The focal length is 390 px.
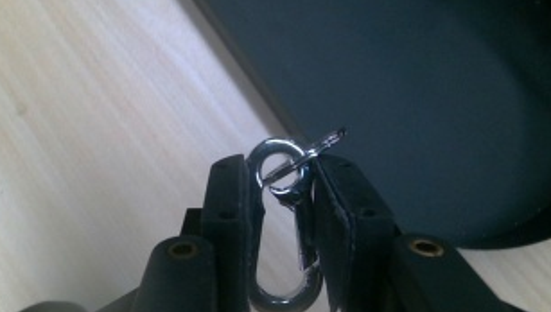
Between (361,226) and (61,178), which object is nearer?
(361,226)

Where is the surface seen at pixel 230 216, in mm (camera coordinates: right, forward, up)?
(-9, 76, -12)

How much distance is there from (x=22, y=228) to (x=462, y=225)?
8.33 inches

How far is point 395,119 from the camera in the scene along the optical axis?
0.199 m

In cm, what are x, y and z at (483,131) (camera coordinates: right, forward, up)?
(10.3, 20.2, 1.2)

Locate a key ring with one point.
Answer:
[279,165]

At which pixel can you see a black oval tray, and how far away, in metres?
[438,65], 0.205 metres

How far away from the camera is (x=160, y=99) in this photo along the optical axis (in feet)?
0.632

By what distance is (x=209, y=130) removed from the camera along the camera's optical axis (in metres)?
0.192

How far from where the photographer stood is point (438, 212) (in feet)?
0.637

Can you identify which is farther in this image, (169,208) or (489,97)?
(489,97)

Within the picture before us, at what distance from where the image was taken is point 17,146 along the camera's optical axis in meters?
0.183

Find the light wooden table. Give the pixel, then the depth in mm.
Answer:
(0, 130), 184 mm

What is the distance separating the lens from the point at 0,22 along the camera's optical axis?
195 mm

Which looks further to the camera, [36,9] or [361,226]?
[36,9]

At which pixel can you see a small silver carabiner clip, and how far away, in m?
(284, 237), 0.186 m

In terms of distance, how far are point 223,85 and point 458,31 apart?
124 millimetres

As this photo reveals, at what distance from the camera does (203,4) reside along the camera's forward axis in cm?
20.1

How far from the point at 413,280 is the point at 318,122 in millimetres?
137

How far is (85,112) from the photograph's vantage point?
0.189 metres

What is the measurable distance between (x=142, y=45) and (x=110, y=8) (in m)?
0.028
